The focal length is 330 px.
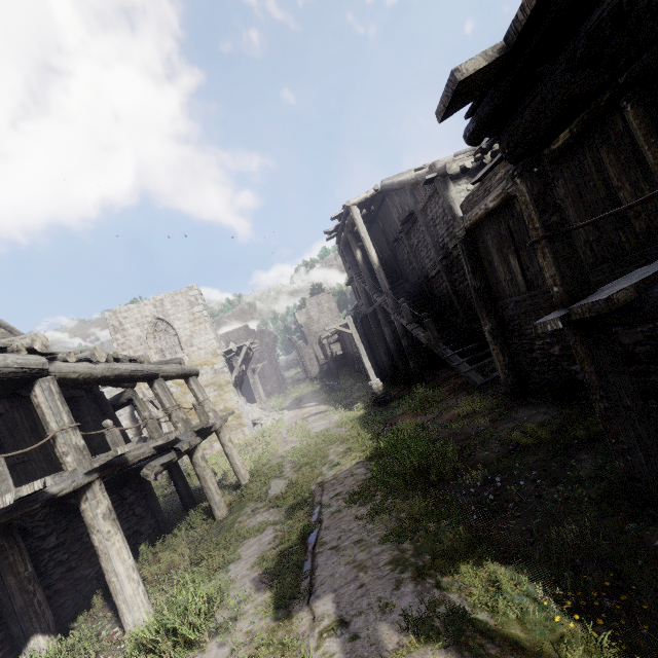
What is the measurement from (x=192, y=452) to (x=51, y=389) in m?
4.75

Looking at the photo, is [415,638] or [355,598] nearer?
[415,638]

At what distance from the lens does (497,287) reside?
8.62m

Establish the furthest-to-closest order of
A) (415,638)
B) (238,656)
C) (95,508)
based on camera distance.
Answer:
1. (95,508)
2. (238,656)
3. (415,638)

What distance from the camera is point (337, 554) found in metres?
4.91

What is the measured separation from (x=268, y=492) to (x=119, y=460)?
142 inches

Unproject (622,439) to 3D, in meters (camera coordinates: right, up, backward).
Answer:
(3.30, -1.24, -3.70)

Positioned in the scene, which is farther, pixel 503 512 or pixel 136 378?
pixel 136 378

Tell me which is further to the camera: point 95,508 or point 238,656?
point 95,508

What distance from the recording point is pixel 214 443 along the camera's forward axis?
69.4 feet

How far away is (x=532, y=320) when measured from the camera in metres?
7.71

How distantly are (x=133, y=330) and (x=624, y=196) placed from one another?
24.2m

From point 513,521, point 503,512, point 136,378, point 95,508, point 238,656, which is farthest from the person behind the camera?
point 136,378

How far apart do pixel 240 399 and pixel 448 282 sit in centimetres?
1638

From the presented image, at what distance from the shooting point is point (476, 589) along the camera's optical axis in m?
3.13

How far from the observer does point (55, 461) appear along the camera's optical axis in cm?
813

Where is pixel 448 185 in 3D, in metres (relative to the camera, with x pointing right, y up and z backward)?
(4.68, 5.61, -12.86)

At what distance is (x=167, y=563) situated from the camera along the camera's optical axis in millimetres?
7430

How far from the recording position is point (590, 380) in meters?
3.83

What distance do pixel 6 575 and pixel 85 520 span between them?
5.87ft

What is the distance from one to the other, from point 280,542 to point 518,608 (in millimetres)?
4243

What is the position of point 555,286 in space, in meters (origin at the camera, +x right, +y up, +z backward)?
(2.68, 0.50, -3.88)

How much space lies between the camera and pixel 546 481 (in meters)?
4.80
